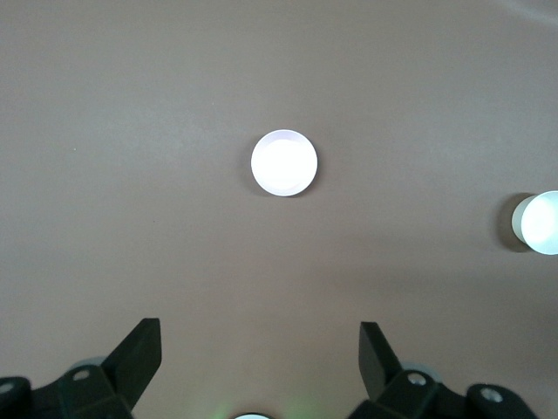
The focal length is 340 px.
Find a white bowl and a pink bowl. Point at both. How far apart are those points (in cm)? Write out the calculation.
White bowl: at (537, 223), depth ≈ 61.7 cm
Pink bowl: at (282, 163), depth ≈ 65.6 cm
Difference across the image ≈ 48.3 cm
Depth difference = 65.6 - 61.7 = 3.9 cm
Total distance = √(difference across the image² + depth difference²) = √(48.3² + 3.9²) = 48.5 cm
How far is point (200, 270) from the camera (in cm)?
67.9
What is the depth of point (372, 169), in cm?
65.6
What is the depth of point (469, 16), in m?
0.625
